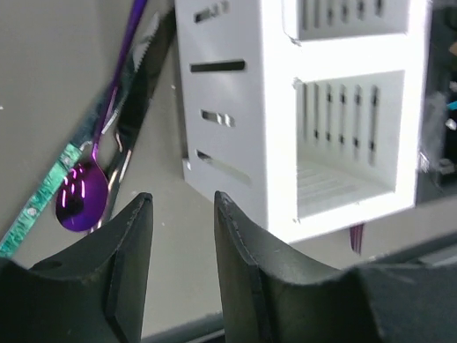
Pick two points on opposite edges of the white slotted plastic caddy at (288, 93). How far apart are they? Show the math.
Real size ≈ 14.9 cm
Endpoints: (183, 93), (421, 93)
Size in the image = 421 - 183 = 238 px
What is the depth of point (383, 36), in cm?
17.7
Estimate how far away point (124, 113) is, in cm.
27.0
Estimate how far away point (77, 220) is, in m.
0.257
